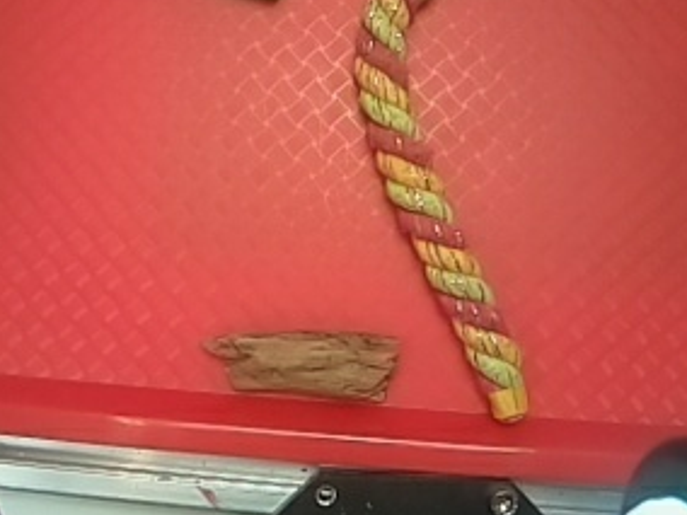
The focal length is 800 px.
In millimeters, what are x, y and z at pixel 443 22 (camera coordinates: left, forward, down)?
(-38, 296, -87)

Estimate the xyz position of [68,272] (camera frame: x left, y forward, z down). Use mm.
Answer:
(100, 286, 6)

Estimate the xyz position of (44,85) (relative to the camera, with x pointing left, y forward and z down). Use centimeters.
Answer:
(11.1, 28.9, -6.4)

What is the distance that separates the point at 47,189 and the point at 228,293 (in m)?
0.078

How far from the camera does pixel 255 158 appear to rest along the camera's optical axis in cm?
29.1

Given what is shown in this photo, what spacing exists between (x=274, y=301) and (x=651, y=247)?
139mm

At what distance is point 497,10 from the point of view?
297mm

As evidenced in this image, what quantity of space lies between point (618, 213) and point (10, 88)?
0.229 meters

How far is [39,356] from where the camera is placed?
28.4 cm

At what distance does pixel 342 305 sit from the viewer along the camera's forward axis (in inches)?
11.38

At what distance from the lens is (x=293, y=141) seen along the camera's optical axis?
0.291 m

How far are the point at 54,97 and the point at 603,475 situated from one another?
0.779ft

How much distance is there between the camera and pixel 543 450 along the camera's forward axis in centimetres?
27.6

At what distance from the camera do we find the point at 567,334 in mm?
292

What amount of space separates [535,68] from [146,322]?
0.560 feet

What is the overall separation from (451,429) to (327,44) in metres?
0.145

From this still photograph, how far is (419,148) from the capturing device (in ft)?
0.923

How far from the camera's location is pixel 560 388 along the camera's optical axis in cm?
29.1
